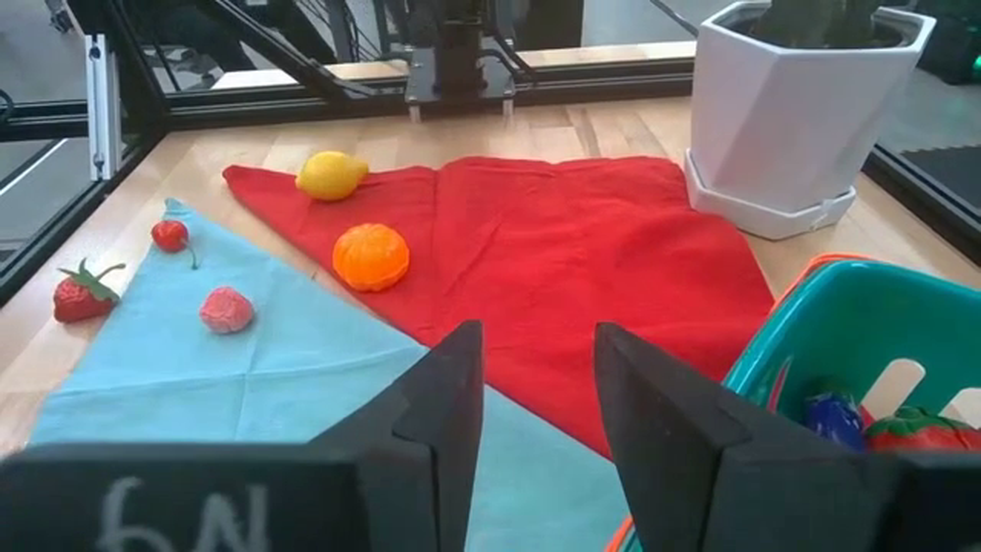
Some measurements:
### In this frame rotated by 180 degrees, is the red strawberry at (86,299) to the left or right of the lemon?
Right

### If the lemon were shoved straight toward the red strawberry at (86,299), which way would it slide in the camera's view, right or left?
Left

